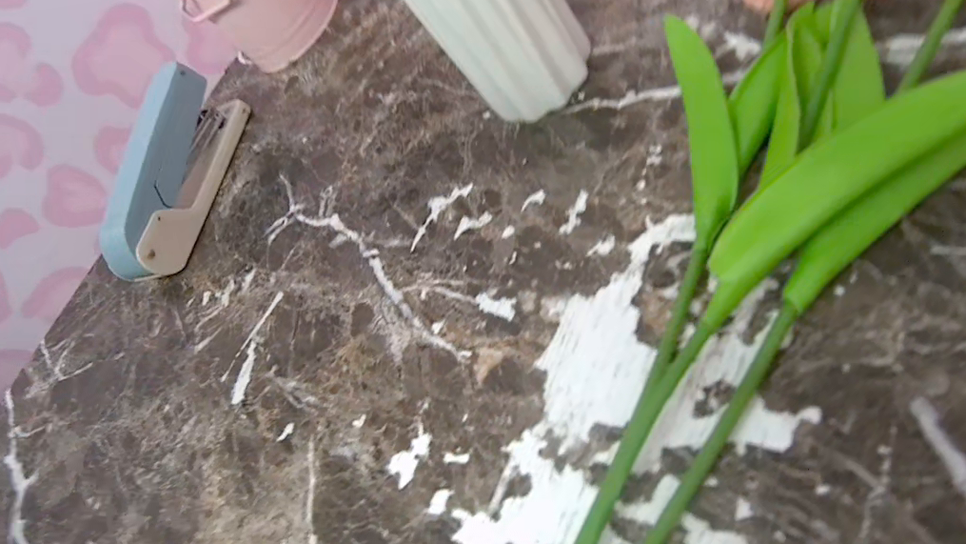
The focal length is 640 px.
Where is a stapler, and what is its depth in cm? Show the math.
Location: (180, 149)
Edge pixels: (126, 278), (206, 83)
Apparent size = sqrt((206 - 126)**2 + (278 - 83)**2) = 211 px
Real size ~ 14.6 cm
Depth = focal length * real size / apparent size = 640 * 14.6 / 211 = 44.3 cm
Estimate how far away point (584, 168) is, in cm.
28.7
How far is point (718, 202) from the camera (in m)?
0.229
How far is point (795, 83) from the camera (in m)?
0.224
